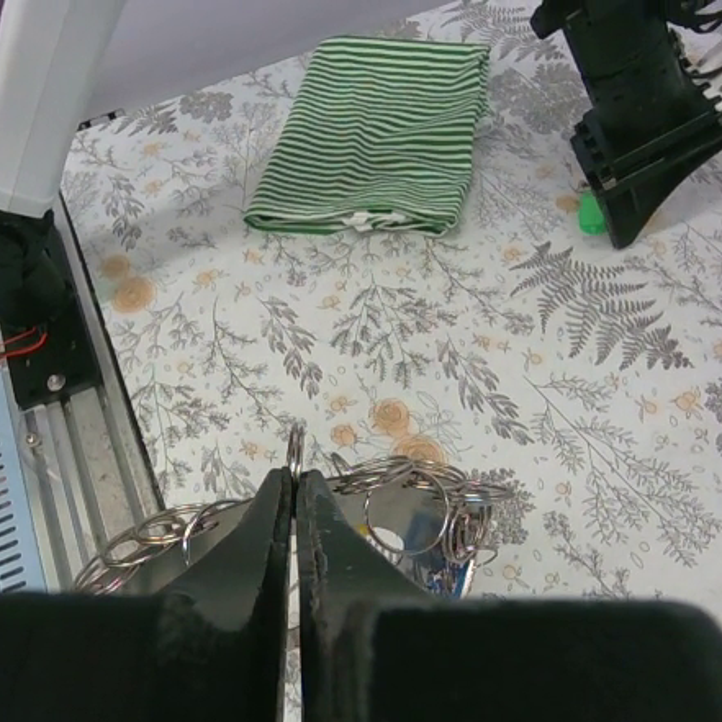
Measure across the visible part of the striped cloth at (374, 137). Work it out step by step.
True size: about 18.5 cm
Opposite edges: (282, 133), (471, 143)
Apparent size = sqrt((471 - 282)^2 + (143 - 133)^2) = 189 px
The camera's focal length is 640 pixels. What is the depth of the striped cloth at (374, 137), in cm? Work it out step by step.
Distance = focal length * true size / apparent size = 640 * 18.5 / 189 = 62.6 cm
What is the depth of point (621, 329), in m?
0.502
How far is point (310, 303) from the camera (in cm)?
54.3
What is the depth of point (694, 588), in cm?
40.2
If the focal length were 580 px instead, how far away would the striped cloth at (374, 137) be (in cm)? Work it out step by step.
Distance = focal length * true size / apparent size = 580 * 18.5 / 189 = 56.8 cm
